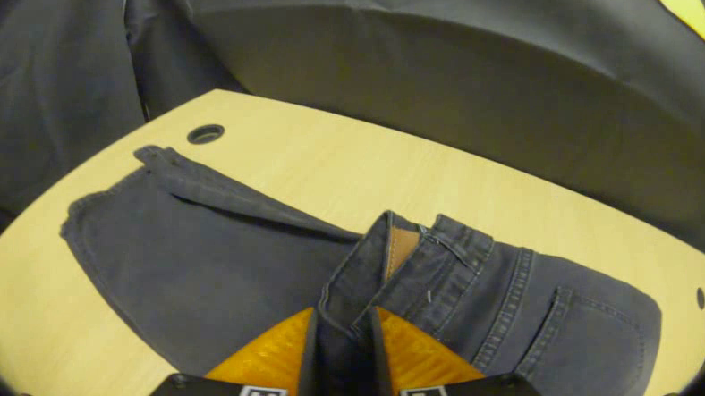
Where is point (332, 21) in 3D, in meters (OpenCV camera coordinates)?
(-0.025, -0.270, 0.317)

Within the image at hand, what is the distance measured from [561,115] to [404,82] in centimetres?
22.3

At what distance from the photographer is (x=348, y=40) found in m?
0.339

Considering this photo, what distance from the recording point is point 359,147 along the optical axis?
38.3 cm

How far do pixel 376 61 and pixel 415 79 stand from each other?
2.39 inches

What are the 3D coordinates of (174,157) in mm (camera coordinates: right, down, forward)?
(-217, -56, 300)

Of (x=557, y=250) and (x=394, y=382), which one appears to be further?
(x=557, y=250)

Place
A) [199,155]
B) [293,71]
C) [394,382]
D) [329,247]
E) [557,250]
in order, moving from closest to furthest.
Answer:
[394,382]
[329,247]
[557,250]
[199,155]
[293,71]

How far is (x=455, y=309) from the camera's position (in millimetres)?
167

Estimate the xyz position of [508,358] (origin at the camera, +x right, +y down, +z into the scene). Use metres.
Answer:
(0.104, 0.121, 0.140)

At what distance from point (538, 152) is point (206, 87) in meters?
0.609

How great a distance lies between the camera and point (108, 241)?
0.659 ft

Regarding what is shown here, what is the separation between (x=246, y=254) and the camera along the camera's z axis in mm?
216

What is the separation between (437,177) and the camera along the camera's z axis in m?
0.352

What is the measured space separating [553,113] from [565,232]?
176mm

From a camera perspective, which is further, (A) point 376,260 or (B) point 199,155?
(B) point 199,155

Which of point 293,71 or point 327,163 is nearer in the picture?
point 327,163

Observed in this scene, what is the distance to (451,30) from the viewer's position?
0.902ft

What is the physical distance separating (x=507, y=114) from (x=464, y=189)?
131 mm

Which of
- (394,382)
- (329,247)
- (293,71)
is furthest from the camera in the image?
(293,71)

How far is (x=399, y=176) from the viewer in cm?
34.5

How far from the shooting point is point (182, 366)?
5.36 inches

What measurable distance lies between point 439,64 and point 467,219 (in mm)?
221
